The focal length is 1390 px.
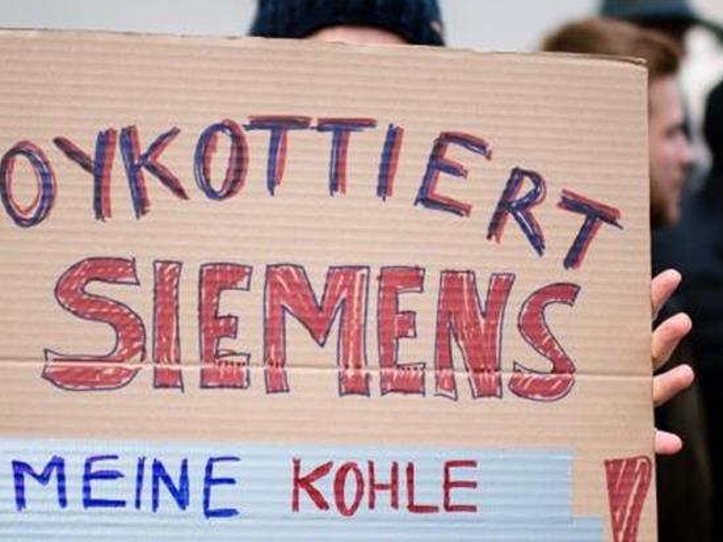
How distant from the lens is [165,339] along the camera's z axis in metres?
1.43

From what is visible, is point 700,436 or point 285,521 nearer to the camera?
point 285,521

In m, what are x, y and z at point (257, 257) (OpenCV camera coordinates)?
(-0.11, -0.01, 1.45)

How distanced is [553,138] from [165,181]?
42cm

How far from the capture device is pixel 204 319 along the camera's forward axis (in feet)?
4.71

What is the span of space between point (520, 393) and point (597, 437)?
0.10 metres

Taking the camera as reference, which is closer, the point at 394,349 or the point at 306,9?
the point at 394,349

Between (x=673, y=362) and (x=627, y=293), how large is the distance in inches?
34.0

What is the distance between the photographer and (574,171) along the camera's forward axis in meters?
1.51

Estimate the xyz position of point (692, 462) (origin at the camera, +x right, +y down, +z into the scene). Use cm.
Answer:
(54, 32, 230)

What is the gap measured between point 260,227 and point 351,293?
12 centimetres

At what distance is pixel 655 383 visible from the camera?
1546mm

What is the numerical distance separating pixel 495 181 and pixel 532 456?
0.30 meters

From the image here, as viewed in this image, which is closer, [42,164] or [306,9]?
[42,164]

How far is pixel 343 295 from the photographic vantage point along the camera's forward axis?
4.78ft

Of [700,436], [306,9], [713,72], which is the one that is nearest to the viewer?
[306,9]

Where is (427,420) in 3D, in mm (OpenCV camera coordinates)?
(69, 158, 1463)

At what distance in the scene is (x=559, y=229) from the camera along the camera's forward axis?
151 cm

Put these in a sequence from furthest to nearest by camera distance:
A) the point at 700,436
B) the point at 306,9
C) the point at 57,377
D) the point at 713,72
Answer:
the point at 713,72, the point at 700,436, the point at 306,9, the point at 57,377

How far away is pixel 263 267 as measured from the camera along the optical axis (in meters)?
1.45

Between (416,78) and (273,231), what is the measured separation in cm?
23

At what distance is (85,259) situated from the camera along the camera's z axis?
1.43 metres

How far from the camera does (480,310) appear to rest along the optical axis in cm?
148
